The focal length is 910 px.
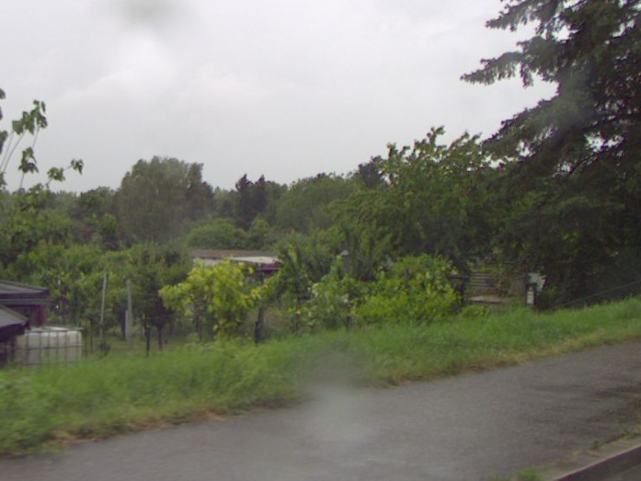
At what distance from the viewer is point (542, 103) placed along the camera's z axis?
25.7 meters

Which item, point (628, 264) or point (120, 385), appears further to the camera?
point (628, 264)

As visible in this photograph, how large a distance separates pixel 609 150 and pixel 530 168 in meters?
2.07

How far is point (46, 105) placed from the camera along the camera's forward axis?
18298mm

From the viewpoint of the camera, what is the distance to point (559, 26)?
26.9 m

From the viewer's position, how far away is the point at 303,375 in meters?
8.19

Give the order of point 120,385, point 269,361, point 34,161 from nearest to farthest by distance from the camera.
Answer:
point 120,385 → point 269,361 → point 34,161

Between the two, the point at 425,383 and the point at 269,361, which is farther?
the point at 425,383

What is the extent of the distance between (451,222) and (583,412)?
26.3m

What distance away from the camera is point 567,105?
823 inches

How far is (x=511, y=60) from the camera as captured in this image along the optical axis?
24.3 metres

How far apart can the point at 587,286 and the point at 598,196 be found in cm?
357

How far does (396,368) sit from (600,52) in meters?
14.4

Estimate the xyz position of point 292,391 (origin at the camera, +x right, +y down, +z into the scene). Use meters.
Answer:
(-0.25, 1.22, 7.82)

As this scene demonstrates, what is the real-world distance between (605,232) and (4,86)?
16.0 meters

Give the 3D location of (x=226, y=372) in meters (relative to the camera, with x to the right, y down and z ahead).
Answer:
(-0.78, 1.07, 7.64)

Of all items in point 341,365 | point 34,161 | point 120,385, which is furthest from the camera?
point 34,161

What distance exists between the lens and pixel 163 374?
24.2 feet

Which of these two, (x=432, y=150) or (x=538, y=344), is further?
(x=432, y=150)

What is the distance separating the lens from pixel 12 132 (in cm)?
1842

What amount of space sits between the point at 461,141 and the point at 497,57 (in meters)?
14.9

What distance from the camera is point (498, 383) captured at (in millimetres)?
9523

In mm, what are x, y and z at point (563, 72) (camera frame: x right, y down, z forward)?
(5566, -3862, 23823)
